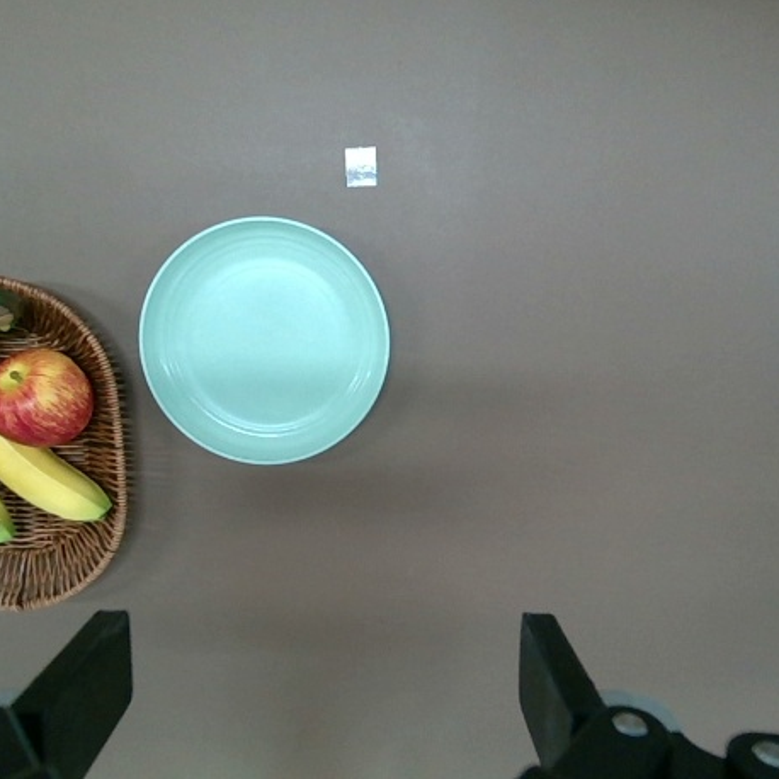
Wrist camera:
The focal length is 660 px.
In the picture, does the brown wicker basket at (x=96, y=541) sit to the left or to the right of the jaws of the gripper?
=> left
Which direction on screen, down or up, brings the brown wicker basket at (x=96, y=541) to the small pale tag?
=> up
Imagine someone sliding the pale green plate at (x=262, y=339) over to the brown wicker basket at (x=96, y=541). Right or left, in the image?
=> left
which direction does the small pale tag need to be dragged to reach the brown wicker basket at (x=96, y=541), right or left?
=> left
If the gripper moves 50 cm straight forward, do its fingertips undershoot the position level with the brown wicker basket at (x=96, y=541)? (yes/no)
=> no
As seen in the frame, should the brown wicker basket at (x=96, y=541) be carried up or down to reach the pale green plate at (x=262, y=339)?
=> up
